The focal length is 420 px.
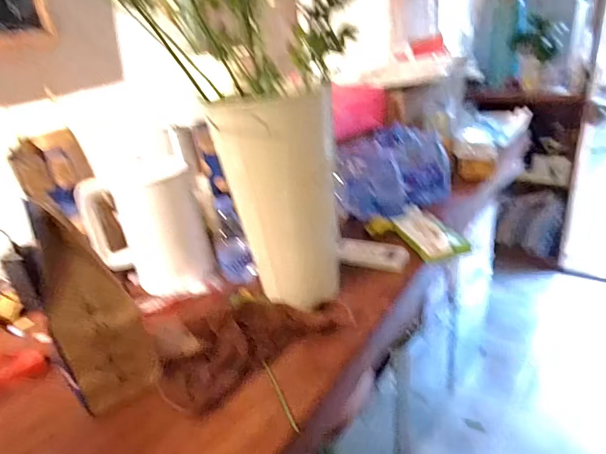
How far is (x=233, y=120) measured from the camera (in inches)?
20.96

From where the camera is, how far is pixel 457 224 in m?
1.144

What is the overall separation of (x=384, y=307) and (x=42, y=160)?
0.637m

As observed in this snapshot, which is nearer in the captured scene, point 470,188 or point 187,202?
point 187,202

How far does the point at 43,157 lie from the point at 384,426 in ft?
3.075

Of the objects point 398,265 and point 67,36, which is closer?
point 398,265

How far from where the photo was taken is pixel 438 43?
3.939ft

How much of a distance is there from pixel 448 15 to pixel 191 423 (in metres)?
1.877

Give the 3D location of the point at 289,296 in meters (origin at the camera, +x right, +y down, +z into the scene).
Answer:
(-0.022, 0.112, 0.679)

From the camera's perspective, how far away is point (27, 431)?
1.740ft

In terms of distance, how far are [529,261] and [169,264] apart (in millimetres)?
1857

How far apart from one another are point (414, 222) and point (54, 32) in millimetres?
1350

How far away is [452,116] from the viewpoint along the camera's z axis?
1.139m

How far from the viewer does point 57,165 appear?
0.737 m

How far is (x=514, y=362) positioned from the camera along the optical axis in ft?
4.837

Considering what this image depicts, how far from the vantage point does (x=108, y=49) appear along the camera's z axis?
1562 millimetres

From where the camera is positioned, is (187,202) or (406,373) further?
(406,373)

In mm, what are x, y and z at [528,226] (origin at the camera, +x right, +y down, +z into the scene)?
(1052, -4, 1964)

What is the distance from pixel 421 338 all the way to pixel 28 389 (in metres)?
0.855

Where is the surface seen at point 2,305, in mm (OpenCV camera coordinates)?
(-563, 147, 788)

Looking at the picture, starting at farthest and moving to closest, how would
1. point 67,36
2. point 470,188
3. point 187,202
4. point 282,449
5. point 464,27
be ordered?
point 464,27
point 67,36
point 470,188
point 187,202
point 282,449

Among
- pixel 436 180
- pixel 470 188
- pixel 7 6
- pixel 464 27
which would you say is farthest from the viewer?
pixel 464 27

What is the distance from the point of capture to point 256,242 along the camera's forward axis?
2.180ft
